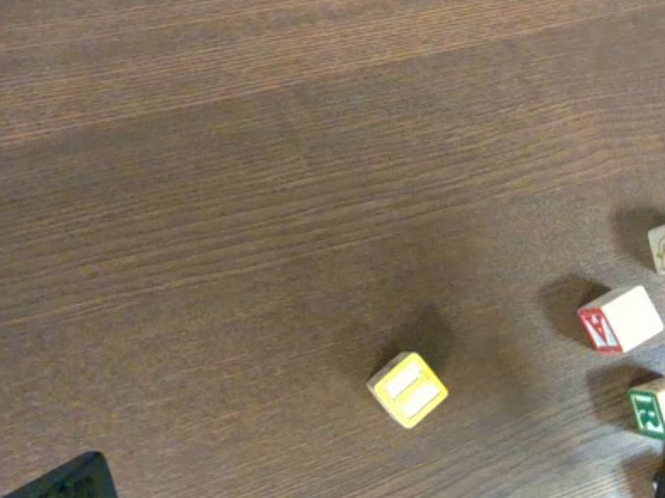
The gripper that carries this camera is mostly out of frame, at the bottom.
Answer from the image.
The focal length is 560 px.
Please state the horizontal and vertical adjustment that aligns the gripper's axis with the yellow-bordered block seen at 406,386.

0.3 inches to the right; 4.1 inches down

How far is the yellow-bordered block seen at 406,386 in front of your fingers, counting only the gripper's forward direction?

Roughly 6.6 inches

